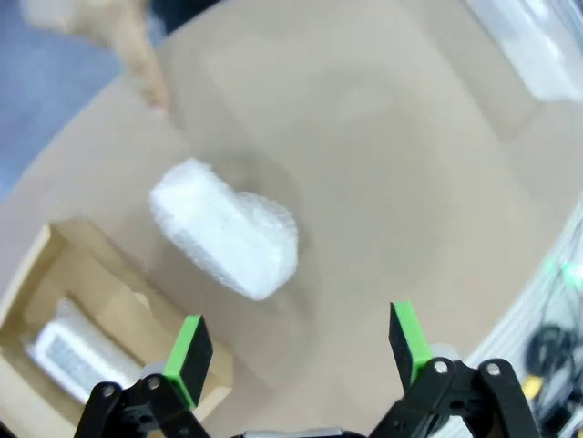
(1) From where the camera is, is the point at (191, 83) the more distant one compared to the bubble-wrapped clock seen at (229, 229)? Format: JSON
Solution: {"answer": true}
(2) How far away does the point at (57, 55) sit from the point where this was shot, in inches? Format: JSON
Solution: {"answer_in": 43}
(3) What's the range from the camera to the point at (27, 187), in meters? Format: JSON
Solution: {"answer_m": 0.32}
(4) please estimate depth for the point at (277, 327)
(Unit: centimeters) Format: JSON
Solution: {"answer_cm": 38}
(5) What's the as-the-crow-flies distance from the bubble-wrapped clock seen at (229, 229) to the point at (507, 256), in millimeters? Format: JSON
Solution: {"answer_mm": 414}
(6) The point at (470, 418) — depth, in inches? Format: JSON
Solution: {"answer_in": 3}
